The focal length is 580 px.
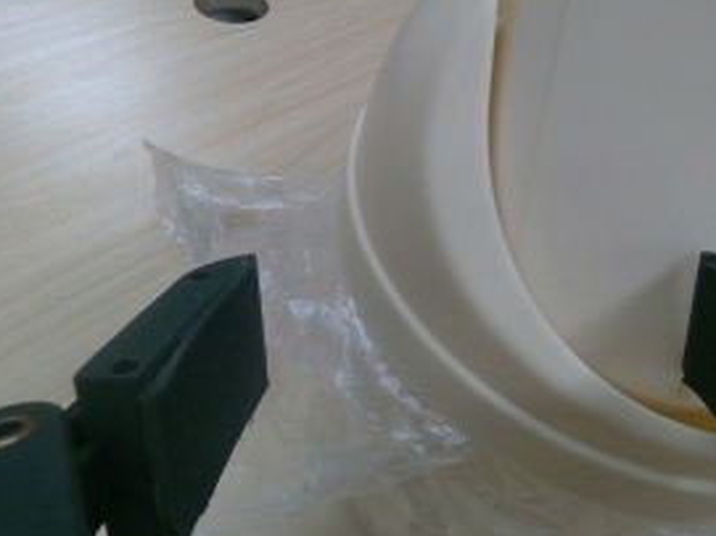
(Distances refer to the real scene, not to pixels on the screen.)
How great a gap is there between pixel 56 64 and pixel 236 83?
97 mm

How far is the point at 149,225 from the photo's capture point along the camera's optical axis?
275 mm

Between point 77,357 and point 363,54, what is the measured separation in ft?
0.85

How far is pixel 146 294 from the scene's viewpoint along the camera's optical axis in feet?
0.83

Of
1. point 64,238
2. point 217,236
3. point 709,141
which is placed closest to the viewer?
point 709,141

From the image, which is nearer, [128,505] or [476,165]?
[128,505]

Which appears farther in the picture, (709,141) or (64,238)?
(64,238)

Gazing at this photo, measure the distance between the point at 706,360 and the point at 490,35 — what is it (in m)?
0.06

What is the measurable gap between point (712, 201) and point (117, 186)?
0.867ft

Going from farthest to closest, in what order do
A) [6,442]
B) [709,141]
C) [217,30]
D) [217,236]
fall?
[217,30] → [217,236] → [709,141] → [6,442]

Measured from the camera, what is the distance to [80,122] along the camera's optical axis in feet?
1.02

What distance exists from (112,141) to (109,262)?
3.11 inches

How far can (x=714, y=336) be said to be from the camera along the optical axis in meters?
0.08

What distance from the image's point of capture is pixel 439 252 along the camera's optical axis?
0.09m

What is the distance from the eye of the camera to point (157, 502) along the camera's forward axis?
0.07m

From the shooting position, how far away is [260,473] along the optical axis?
0.694ft

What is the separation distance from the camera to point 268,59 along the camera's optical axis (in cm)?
36.5

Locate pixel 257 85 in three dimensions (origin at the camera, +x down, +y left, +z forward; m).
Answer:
(-0.109, 0.059, 0.348)

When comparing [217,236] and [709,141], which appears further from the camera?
[217,236]

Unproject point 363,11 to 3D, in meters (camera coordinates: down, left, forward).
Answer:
(-0.188, -0.005, 0.416)

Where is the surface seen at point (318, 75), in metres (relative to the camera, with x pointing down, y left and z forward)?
(-0.122, 0.024, 0.362)

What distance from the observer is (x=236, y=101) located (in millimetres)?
337
